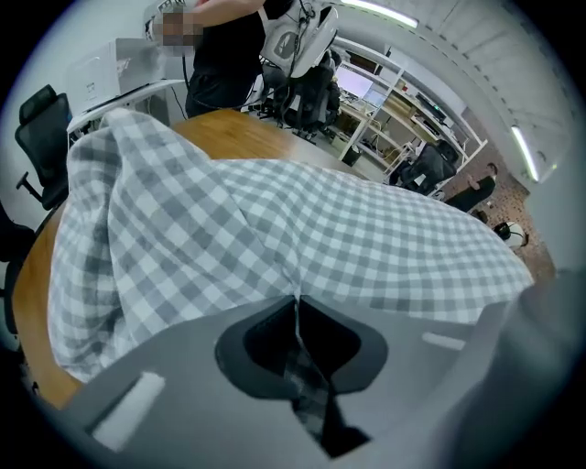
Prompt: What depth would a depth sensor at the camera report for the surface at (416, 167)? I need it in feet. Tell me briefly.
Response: The estimated depth of the surface at (416, 167) from the camera is 4 feet.

